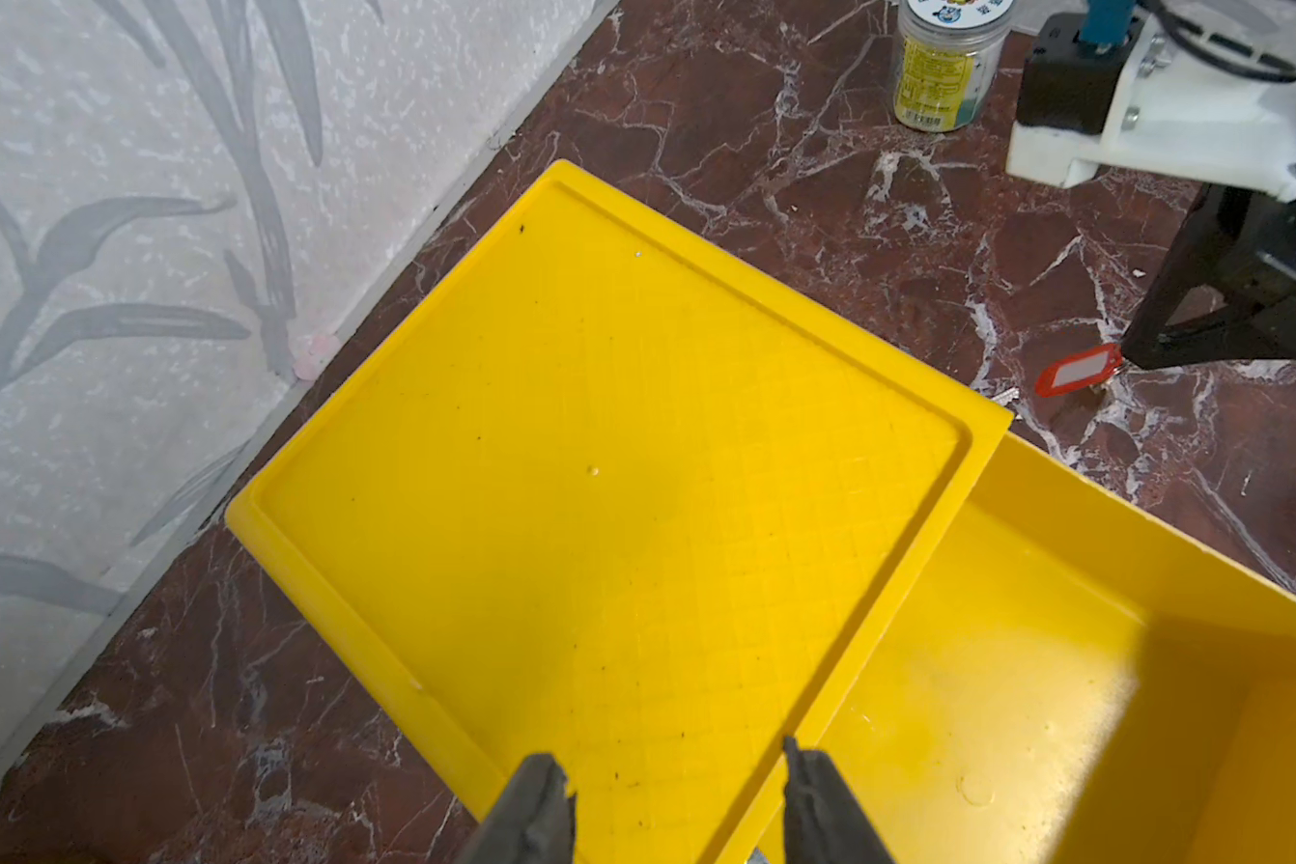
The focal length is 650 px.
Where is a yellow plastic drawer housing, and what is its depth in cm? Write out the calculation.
Pixel: (603, 519)
Edge pixels: (326, 404), (832, 712)
Size in the image = sqrt((832 - 326)^2 + (712 - 404)^2) = 592 px
Real size ≈ 20.2 cm
Depth = focal length * real size / size in the image = 650 * 20.2 / 592 = 22.2 cm
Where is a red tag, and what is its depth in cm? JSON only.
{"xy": [1092, 366], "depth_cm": 41.9}
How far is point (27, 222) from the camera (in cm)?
37.3
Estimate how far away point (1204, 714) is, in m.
0.23
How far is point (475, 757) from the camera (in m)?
0.19
